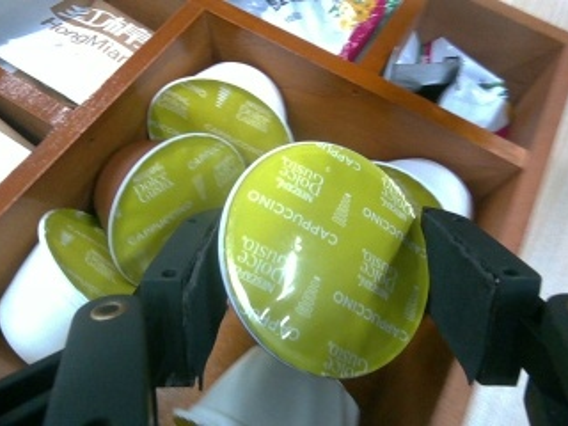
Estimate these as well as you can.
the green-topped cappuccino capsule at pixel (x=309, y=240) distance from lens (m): 0.079
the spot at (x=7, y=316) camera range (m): 0.100
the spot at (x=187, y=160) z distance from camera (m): 0.114
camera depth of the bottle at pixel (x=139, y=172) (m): not in the image
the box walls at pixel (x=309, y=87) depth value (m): 0.138
